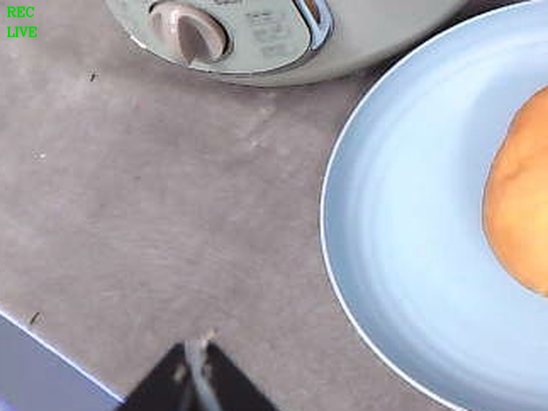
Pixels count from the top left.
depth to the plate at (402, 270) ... 0.367 m
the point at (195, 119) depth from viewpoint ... 0.447 m
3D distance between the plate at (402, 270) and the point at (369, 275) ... 0.016 m
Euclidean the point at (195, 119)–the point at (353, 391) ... 0.183 m
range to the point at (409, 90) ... 0.392 m
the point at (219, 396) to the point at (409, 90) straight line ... 0.306 m
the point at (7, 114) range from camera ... 0.499 m
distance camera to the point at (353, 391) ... 0.357 m
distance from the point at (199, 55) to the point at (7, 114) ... 0.192 m
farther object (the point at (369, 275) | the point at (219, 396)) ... the point at (369, 275)
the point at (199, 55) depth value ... 0.370 m
